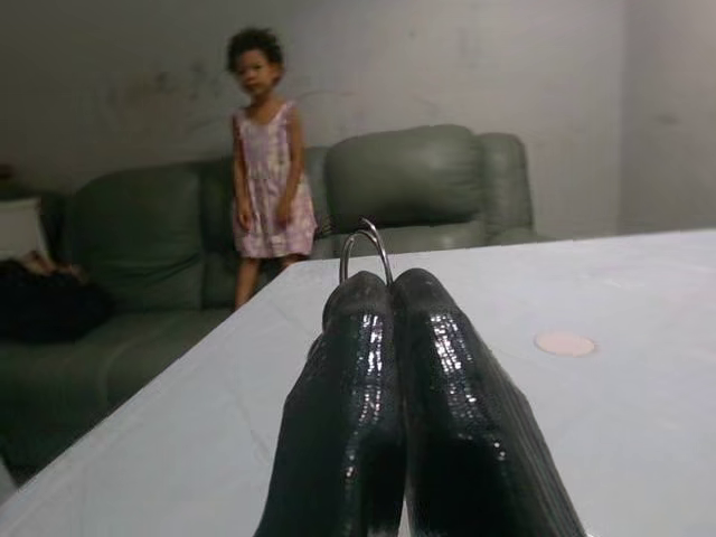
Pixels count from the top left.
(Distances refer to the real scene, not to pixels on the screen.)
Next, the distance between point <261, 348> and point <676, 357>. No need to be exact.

37 cm.

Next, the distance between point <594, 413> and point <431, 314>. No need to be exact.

29 cm.

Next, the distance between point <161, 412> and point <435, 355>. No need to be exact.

36 cm.

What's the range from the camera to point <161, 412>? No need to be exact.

37 cm.

